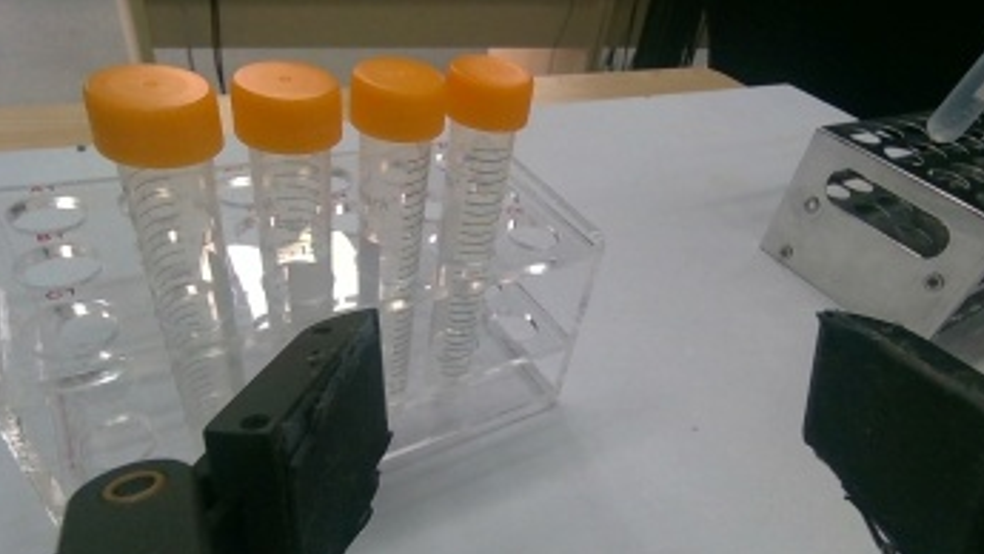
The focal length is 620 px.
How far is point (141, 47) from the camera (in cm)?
128.2
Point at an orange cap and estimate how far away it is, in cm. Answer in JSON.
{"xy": [149, 101], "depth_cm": 10.5}
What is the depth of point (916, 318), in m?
0.30
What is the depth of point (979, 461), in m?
0.07
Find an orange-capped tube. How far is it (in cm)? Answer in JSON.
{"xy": [283, 89], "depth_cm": 11.8}
